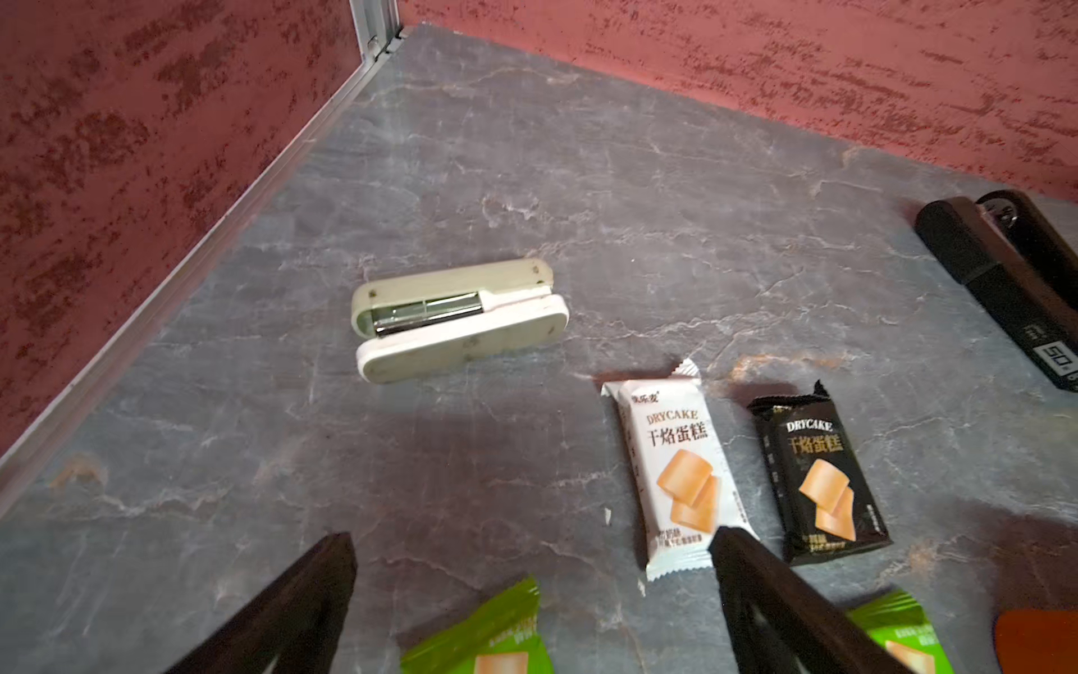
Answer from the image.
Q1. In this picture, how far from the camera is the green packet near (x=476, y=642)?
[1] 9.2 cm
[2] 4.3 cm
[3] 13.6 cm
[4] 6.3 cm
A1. 3

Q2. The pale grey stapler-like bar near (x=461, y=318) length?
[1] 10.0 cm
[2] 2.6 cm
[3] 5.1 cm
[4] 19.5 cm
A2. 1

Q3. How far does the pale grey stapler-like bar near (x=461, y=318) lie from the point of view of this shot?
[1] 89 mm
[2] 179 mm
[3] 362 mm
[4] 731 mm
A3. 2

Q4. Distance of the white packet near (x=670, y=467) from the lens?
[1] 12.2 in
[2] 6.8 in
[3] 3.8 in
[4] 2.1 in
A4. 2

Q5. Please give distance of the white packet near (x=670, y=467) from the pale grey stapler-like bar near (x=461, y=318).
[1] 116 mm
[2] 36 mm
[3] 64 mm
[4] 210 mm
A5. 1

